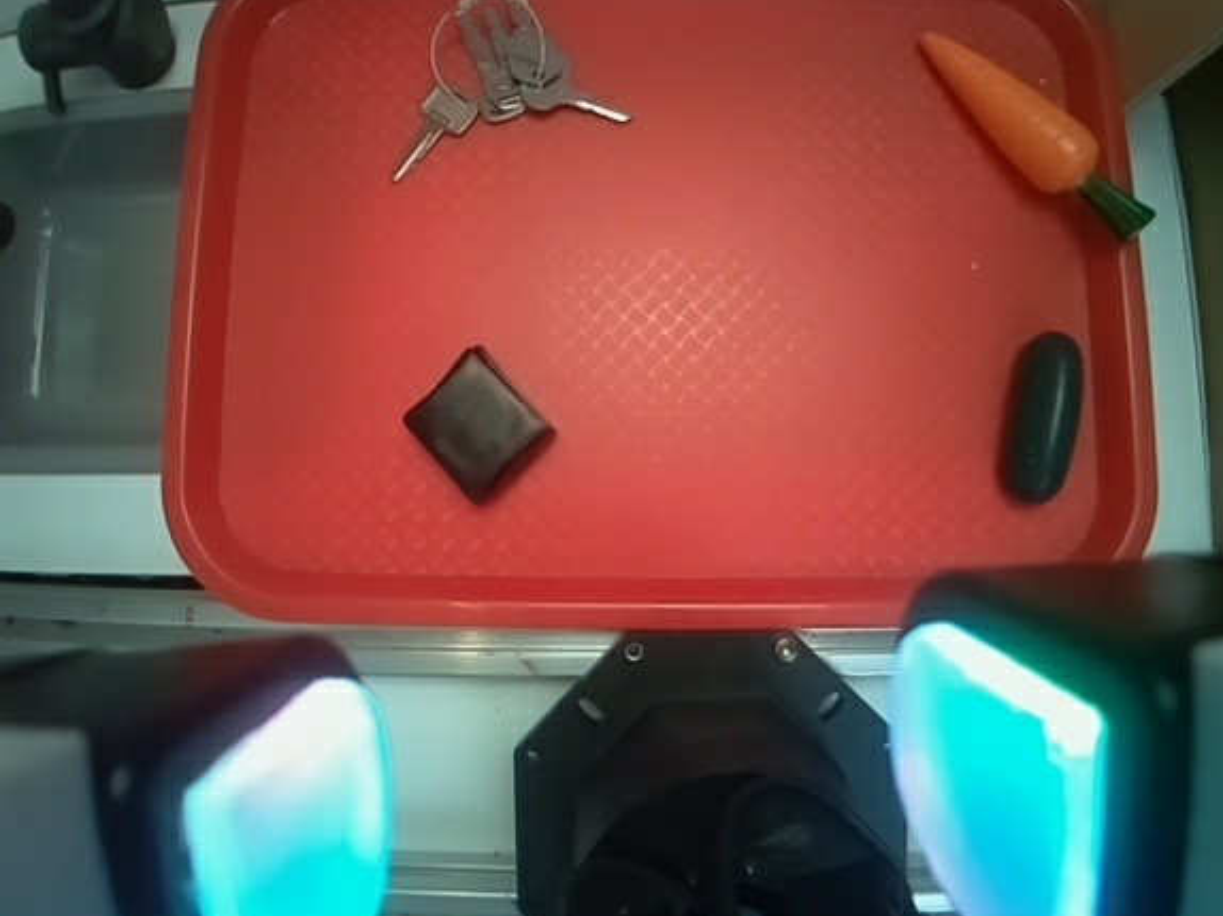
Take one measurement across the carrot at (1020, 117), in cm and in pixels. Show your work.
Actual size ≈ 12.3 cm
Opposite edges: (938, 35), (1134, 231)
Apparent size = √((1134 − 938)² + (231 − 35)²) = 277 px
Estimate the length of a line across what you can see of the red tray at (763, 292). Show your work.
Actual size ≈ 41.8 cm
Opposite edges: (177, 279), (1138, 279)
Apparent size = 1138 − 177 = 961 px
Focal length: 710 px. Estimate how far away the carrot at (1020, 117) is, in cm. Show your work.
Depth = focal length × actual size / apparent size = 710 × 12.3 / 277 = 31.5 cm
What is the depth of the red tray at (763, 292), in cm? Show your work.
Depth = focal length × actual size / apparent size = 710 × 41.8 / 961 = 30.9 cm
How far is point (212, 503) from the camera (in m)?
0.294
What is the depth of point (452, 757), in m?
0.289
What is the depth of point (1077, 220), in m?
0.310
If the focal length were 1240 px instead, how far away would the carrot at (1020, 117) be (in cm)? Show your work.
Depth = focal length × actual size / apparent size = 1240 × 12.3 / 277 = 55.1 cm
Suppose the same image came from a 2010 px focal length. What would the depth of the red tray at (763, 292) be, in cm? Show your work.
Depth = focal length × actual size / apparent size = 2010 × 41.8 / 961 = 87.4 cm
